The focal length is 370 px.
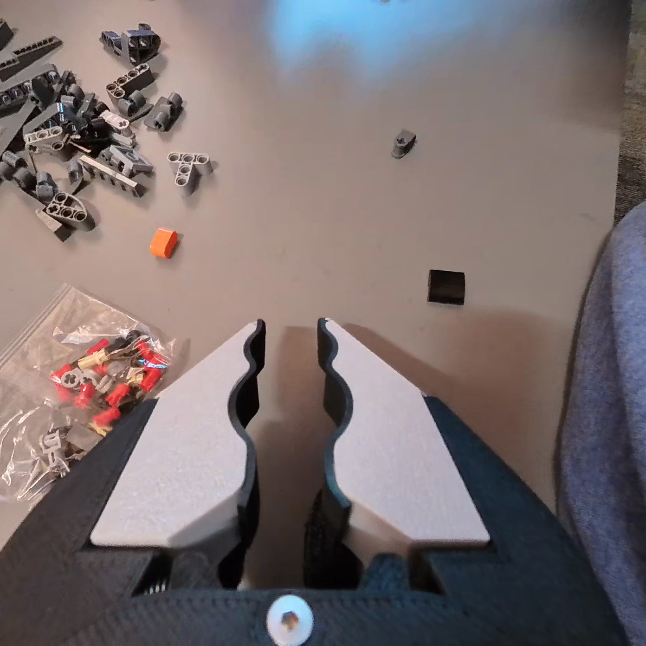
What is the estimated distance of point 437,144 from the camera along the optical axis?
0.232 metres

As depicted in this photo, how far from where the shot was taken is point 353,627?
4.5 centimetres

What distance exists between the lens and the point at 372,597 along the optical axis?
0.048 metres

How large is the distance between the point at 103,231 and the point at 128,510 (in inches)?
7.07

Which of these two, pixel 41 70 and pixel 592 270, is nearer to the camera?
pixel 592 270

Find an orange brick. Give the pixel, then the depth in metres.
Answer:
[164, 242], 0.187 metres

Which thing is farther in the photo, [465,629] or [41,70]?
[41,70]

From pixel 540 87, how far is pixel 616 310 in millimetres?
169

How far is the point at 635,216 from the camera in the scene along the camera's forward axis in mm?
193

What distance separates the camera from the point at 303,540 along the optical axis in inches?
5.43

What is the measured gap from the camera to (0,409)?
0.480 ft

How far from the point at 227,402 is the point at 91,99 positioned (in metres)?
0.245

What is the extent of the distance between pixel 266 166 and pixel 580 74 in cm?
20.0

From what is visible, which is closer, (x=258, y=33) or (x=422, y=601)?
(x=422, y=601)

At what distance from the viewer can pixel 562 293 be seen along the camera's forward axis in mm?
192

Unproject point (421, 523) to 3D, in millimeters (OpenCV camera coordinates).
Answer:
(17, 35, 63)

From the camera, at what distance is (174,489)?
6.6 cm

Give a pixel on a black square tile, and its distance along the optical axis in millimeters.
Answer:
(445,286), 186 millimeters

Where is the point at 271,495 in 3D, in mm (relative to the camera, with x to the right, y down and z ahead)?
(-22, 71, 145)
